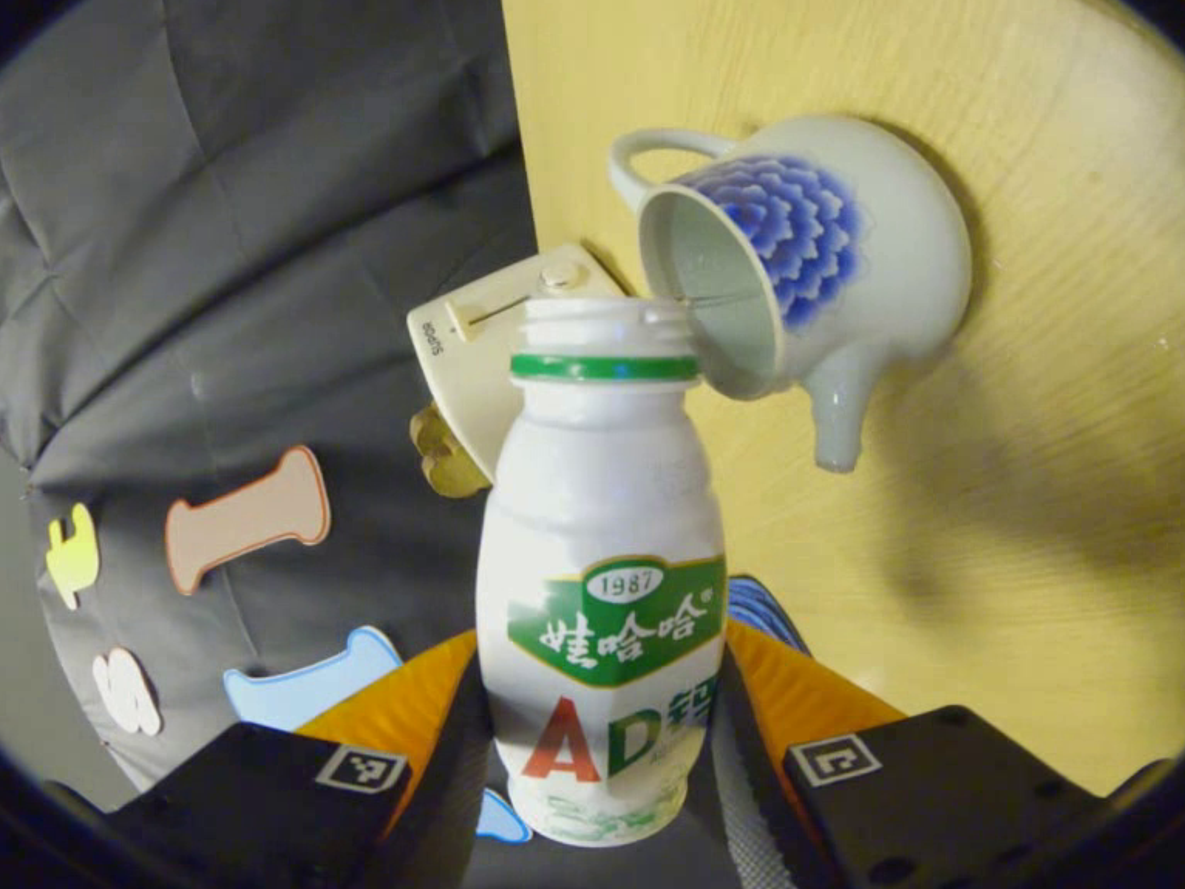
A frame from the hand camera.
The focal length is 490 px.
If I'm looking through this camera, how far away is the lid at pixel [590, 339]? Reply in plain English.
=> The range from the camera to the lid at pixel [590, 339] is 0.082 metres.
